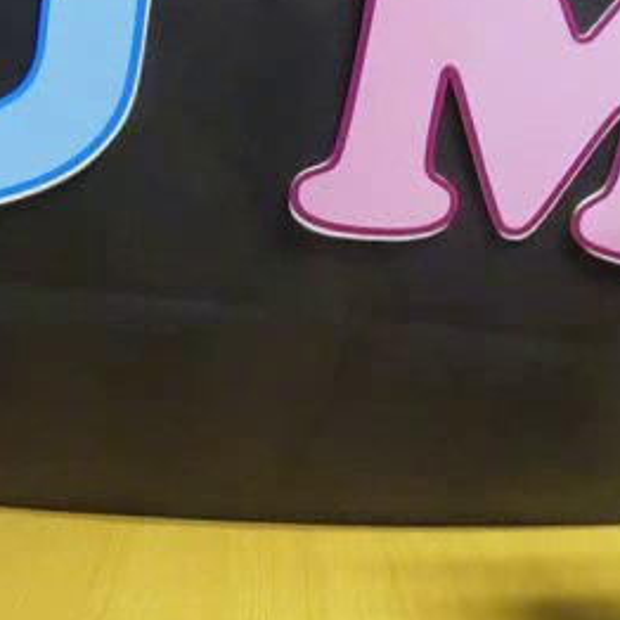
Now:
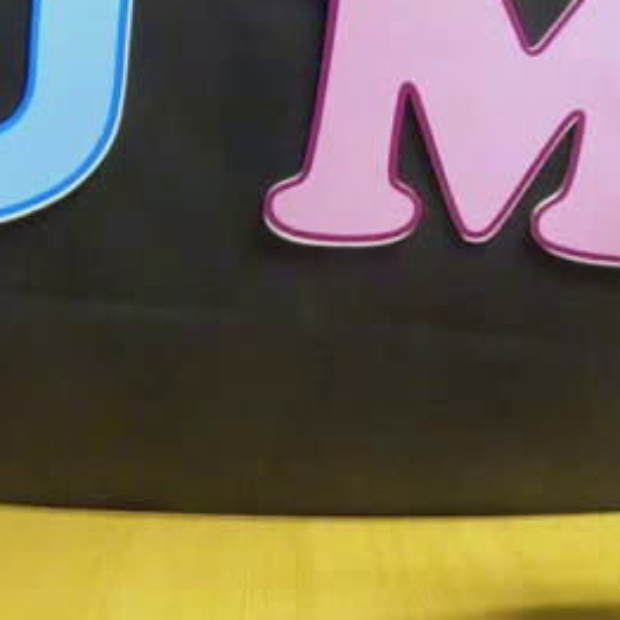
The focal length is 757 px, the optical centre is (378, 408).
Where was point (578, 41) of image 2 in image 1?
out of view
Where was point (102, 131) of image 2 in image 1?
[116, 106]
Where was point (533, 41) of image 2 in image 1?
[583, 28]
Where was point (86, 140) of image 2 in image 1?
[97, 116]
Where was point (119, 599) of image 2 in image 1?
[121, 612]
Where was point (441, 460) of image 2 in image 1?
[463, 467]
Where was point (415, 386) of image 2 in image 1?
[440, 390]
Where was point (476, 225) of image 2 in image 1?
[515, 222]
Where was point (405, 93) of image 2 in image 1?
[446, 77]
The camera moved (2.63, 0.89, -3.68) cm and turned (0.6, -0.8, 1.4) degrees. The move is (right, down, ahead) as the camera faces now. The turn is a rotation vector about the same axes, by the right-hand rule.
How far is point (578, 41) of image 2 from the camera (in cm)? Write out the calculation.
Match in image 1: out of view, so can't triangulate
Depth by eye ≈ 49.5 cm
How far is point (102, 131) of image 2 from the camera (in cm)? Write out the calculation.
Match in image 1: (116, 106)
Lens distortion: too large to triangulate
Depth by eye ≈ 47.0 cm
